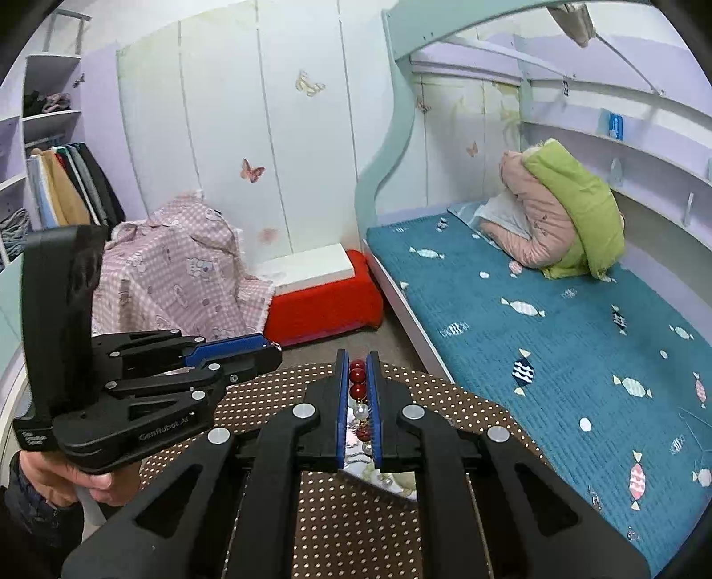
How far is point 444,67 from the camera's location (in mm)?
1039

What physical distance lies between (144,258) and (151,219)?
1.501ft

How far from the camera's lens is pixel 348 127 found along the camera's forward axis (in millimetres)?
1180

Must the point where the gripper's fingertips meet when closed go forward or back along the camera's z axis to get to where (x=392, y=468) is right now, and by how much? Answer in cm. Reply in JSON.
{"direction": "back", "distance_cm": 6.6}

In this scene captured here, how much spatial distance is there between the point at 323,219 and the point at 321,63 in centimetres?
83.3

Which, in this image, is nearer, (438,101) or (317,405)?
(317,405)

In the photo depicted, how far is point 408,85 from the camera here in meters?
1.081

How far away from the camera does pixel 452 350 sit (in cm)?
74.5

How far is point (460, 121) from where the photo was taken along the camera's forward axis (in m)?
1.253

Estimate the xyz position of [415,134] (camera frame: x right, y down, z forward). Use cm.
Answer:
(31.5, -81.4, 125.7)

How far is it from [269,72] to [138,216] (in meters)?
0.962

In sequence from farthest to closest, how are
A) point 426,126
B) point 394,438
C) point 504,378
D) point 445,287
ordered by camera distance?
1. point 426,126
2. point 445,287
3. point 504,378
4. point 394,438

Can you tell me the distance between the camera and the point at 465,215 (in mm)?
1424

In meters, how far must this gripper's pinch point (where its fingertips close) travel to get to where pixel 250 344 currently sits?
0.088

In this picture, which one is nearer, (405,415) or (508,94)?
(405,415)

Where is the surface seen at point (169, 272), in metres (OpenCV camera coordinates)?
(-0.626, -0.059, 0.773)

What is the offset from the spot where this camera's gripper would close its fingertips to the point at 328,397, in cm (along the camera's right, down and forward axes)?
(-1.0, -0.1, -4.2)

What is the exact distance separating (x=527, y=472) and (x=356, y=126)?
1418 millimetres

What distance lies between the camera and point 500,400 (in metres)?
0.579

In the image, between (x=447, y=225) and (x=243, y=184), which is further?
(x=447, y=225)

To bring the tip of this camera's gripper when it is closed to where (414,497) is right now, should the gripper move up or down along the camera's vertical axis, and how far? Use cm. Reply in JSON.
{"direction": "down", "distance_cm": 13.9}

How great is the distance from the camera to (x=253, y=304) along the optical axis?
3.853 feet

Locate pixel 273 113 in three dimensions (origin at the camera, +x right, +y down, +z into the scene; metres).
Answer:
(-0.384, -0.829, 1.063)

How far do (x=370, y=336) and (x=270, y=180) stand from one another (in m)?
0.946

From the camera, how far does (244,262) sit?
115.7cm

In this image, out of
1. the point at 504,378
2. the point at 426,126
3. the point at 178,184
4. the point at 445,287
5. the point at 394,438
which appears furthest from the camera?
the point at 426,126

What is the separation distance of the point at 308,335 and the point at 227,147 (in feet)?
3.331
